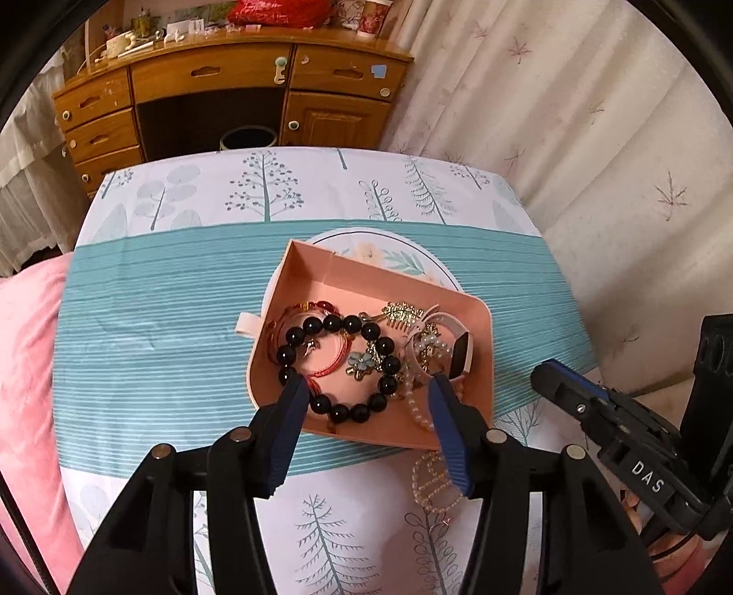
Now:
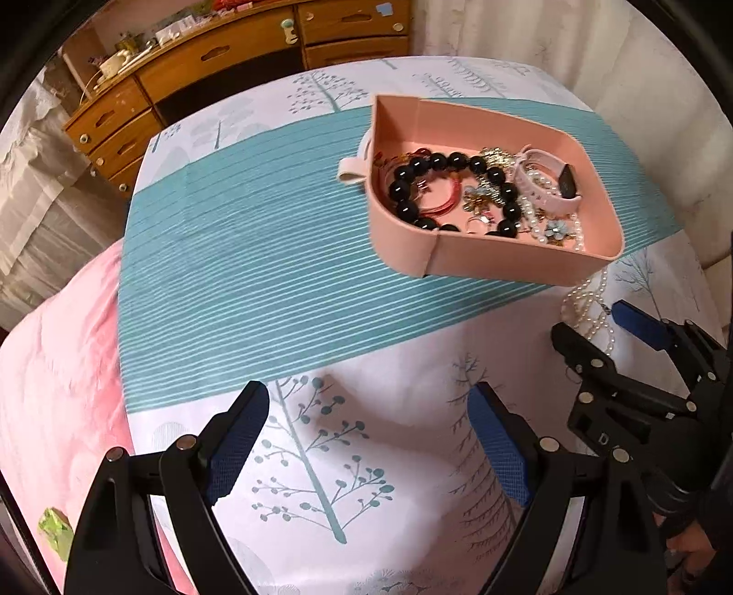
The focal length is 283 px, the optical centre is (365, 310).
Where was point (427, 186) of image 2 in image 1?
[318, 343]
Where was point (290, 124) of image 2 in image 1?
[219, 225]
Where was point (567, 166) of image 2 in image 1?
[466, 334]
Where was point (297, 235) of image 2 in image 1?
[198, 368]
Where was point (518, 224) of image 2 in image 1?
[392, 394]
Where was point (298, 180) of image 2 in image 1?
[208, 305]
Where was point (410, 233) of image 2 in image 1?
hidden
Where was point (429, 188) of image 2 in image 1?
[319, 344]
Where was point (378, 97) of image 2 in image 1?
[293, 242]
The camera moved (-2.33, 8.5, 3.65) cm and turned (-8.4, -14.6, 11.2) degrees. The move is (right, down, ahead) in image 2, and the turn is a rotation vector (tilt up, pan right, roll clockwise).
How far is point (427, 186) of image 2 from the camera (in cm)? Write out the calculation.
Match in image 1: (318, 343)
Lens distortion: too large to triangulate
Depth ≈ 18.8 cm
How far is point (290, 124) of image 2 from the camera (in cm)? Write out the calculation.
Match in image 1: (219, 225)
Lens distortion: too large to triangulate
Depth ≈ 22.8 cm
